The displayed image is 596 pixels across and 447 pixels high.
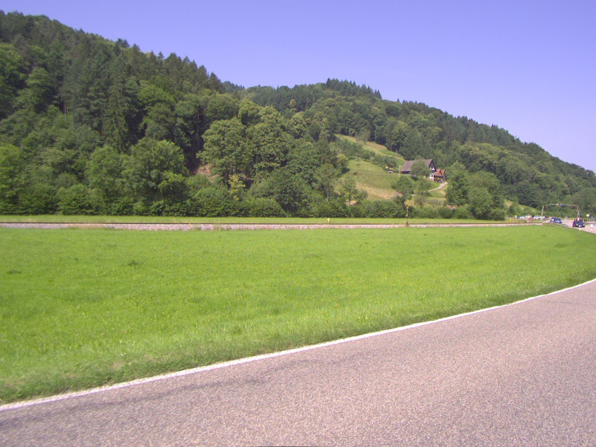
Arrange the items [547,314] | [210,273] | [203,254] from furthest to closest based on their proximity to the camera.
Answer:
[203,254], [210,273], [547,314]

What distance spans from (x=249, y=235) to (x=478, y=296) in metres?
30.7

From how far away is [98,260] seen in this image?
20.3 m

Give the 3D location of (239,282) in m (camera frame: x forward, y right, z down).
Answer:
(16.31, -2.60, 2.54)

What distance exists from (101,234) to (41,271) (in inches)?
664

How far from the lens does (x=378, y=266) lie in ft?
73.6

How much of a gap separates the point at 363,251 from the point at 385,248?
3175mm

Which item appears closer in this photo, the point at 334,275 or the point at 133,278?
the point at 133,278

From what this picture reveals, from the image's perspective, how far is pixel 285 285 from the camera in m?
15.8

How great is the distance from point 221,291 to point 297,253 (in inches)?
478

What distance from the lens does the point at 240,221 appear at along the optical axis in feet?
195

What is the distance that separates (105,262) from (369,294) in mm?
14558

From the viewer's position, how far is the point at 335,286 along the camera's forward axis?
15.8m

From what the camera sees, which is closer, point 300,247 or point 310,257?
point 310,257

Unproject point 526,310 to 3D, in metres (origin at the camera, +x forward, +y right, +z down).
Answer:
(6.92, 4.24, 1.55)

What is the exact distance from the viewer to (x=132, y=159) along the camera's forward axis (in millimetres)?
79085

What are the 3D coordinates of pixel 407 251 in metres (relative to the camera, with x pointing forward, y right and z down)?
(29.48, 8.70, 2.18)

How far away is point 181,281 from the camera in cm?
1618

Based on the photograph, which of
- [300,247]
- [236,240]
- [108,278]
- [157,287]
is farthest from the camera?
[236,240]

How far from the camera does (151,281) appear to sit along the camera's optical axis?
1590 centimetres

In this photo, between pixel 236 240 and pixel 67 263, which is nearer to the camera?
pixel 67 263

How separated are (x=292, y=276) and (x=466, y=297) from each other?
1100 cm

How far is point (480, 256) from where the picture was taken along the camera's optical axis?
2772 cm
